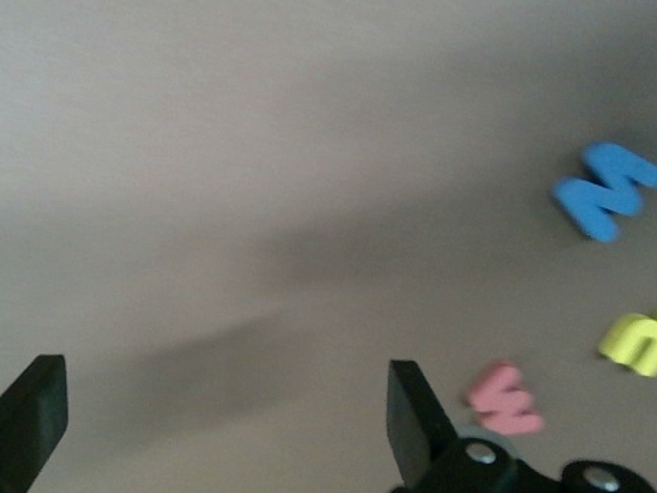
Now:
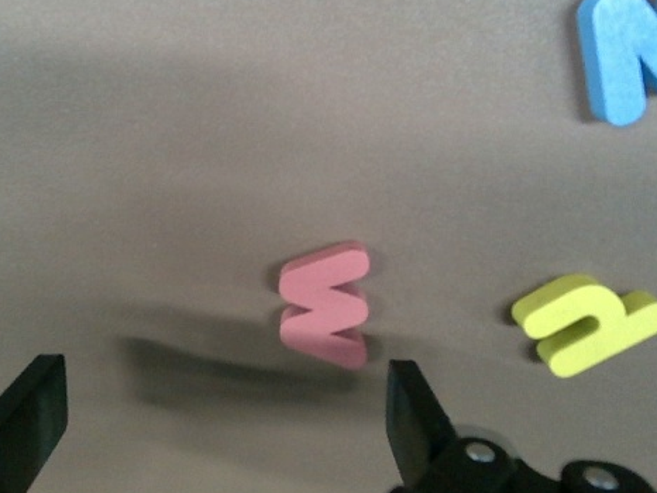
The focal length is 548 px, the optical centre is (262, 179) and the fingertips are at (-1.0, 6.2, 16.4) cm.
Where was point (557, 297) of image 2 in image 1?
[621, 334]
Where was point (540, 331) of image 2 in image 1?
[621, 357]
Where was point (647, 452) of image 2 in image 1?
out of view
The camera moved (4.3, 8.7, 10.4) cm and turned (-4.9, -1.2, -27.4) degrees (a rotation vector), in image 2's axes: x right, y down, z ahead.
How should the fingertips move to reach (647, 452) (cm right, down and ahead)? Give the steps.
Match in image 1: out of view, so can't triangulate
Estimated depth ≈ 16.2 cm
Right of the camera ≈ 11.5 cm
Down from the camera ≈ 8.2 cm
From the fingertips = (right, down, depth) - fingertips = (11.5, 8.2, 16.2) - (-1.0, 6.2, 16.4) = (12.5, 2.0, -0.2) cm
Would the fingertips close on that exact spot? no
